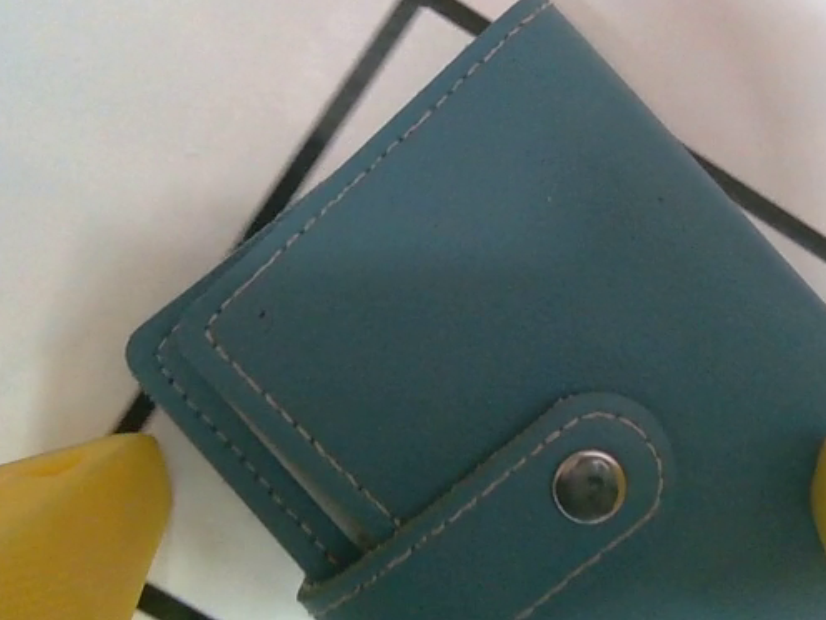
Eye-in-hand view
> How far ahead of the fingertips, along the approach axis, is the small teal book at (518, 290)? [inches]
0.3 in
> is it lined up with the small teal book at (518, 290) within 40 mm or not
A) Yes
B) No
A
